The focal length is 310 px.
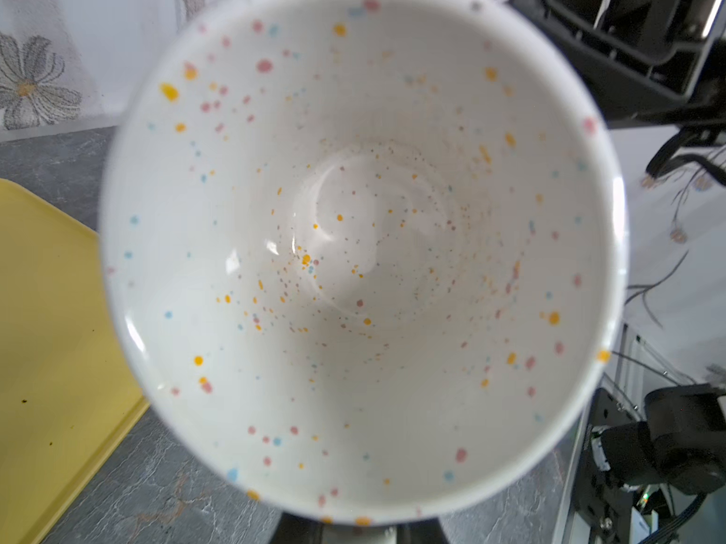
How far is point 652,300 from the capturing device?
0.604 metres

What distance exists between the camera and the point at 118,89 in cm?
43.2

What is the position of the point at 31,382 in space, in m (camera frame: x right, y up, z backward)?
(-0.263, -0.081, -0.248)

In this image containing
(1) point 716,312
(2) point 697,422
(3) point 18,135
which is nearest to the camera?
(2) point 697,422

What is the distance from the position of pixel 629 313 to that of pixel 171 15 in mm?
925

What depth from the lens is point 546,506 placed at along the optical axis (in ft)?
1.193

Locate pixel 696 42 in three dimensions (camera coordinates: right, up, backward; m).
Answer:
(0.125, 0.081, -0.117)

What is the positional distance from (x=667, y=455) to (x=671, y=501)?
0.089m

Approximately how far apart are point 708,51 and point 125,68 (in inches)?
22.72

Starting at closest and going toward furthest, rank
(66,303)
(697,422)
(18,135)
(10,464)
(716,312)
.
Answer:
(10,464) < (66,303) < (697,422) < (18,135) < (716,312)

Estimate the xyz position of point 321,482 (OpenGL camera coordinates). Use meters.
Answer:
(-0.008, -0.038, -0.061)

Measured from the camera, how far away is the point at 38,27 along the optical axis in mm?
342

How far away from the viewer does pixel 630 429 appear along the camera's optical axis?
379 millimetres

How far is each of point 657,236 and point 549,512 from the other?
19.02 inches

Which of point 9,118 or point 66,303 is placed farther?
point 9,118

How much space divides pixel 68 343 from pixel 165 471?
5.27 inches

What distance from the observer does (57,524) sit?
21.7 centimetres

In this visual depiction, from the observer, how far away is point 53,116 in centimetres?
40.0

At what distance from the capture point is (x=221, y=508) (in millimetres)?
254

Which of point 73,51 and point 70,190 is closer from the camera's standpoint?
point 70,190

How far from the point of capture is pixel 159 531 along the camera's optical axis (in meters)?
0.234

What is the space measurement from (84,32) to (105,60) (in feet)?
0.110
